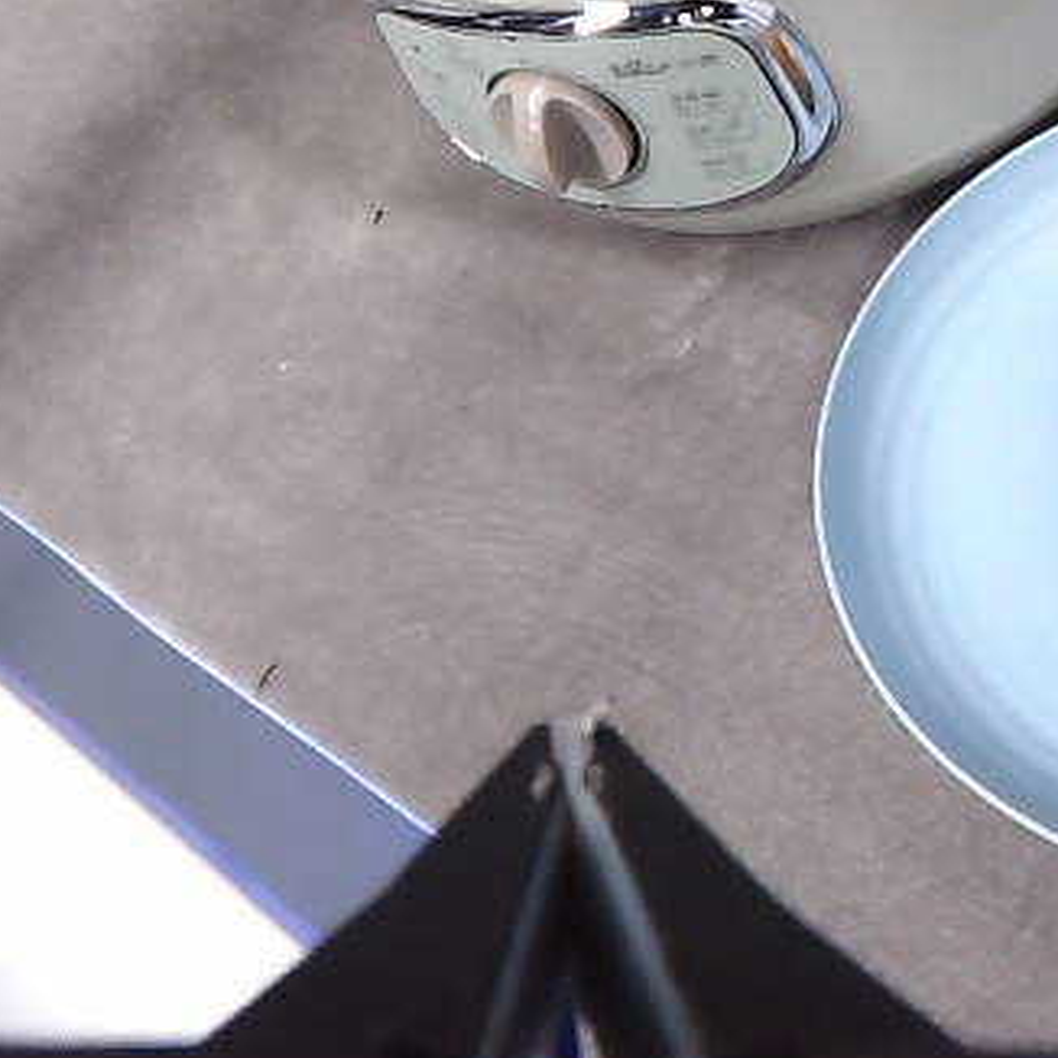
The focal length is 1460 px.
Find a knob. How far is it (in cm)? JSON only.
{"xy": [569, 141], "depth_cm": 35.9}
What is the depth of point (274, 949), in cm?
42.1
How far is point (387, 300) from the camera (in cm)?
47.9
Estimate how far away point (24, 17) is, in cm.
62.2
